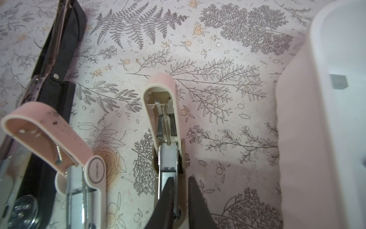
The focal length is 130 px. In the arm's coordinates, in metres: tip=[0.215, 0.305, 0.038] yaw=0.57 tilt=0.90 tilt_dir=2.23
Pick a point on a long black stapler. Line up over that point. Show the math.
Long black stapler: at (57, 65)
Where the gripper would land: (180, 183)
Offset right in the image ≈ -0.149 m
Offset up in the image ≈ 0.119 m
Image right, in the arm's axes = (cos(yaw), sin(yaw)) = (cos(0.57), sin(0.57)) = (0.842, 0.540)
Image up, in the arm's axes = (-sin(yaw), cos(yaw)) = (-0.540, 0.842)
Move = offset right × image right + offset up × image up = -0.149 × (0.842, 0.540) + 0.119 × (-0.540, 0.842) = (-0.190, 0.020) m
Goal = tip + move = (0.215, 0.305) + (-0.190, 0.020) = (0.025, 0.325) m
Length of the move = √((-0.190)² + 0.020²) = 0.191 m
Already lined up (within 0.02 m)? 0.191 ≥ 0.02, so no
